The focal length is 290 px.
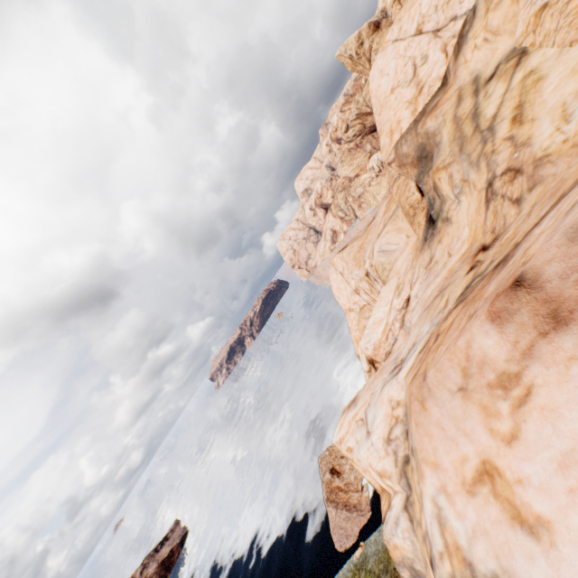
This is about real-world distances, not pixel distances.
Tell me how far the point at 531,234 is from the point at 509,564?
4.01 metres

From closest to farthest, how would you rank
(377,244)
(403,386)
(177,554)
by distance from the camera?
(403,386) < (377,244) < (177,554)

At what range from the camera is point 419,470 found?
407 centimetres

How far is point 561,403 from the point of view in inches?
100

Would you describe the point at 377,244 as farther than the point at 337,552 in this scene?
No

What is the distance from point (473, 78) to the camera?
11.3 meters

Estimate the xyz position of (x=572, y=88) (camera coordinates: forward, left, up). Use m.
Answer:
(6.75, -6.61, 4.67)

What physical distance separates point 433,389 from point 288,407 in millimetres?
76605

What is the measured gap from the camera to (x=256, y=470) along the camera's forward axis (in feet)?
226

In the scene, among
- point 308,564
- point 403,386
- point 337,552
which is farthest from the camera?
point 308,564

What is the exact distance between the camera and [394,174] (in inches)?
839

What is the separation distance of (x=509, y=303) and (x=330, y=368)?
6600 centimetres

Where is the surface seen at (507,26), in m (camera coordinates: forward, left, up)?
(9.96, -7.52, 9.04)

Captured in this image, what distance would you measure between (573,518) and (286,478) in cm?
6203

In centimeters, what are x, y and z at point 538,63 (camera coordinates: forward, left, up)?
(846, -731, 660)

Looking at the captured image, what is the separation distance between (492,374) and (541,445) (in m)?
0.83

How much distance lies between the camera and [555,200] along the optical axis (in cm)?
447

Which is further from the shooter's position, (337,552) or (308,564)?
(308,564)

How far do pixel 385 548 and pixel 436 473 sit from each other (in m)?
34.0

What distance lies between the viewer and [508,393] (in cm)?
310

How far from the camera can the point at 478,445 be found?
3270mm

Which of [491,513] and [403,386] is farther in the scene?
[403,386]

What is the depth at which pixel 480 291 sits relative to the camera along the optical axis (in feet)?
15.3
